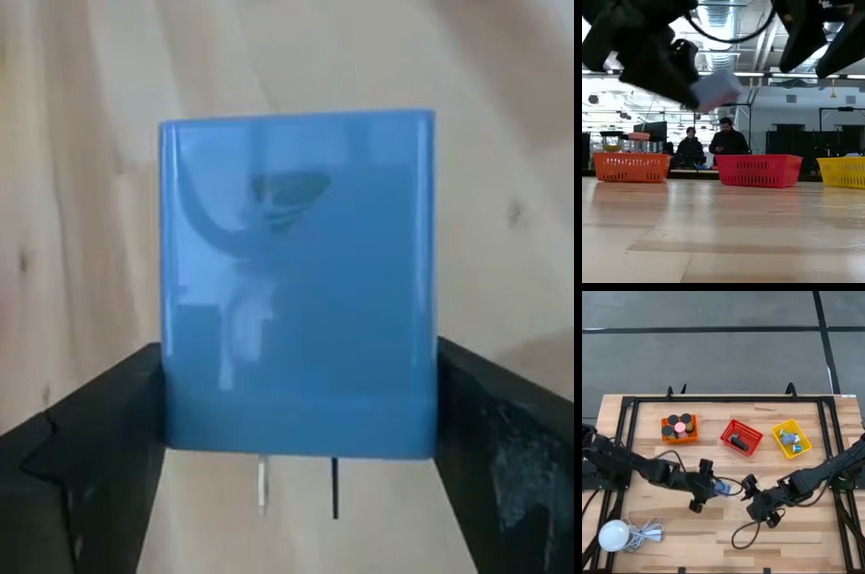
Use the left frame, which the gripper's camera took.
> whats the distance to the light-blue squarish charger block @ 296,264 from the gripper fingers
roughly 3.1 centimetres
